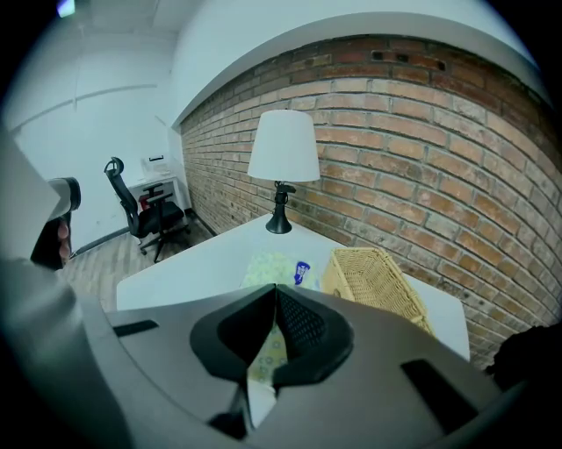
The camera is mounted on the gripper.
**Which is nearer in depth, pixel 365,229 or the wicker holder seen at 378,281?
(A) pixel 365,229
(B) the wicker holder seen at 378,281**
B

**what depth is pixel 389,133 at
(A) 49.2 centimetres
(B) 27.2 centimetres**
B

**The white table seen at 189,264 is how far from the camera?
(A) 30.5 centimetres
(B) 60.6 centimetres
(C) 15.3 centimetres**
A

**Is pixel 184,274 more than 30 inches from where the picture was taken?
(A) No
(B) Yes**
A

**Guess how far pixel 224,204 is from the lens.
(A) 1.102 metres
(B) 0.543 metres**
A

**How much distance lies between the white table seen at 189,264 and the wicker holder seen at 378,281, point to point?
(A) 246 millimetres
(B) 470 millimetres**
B

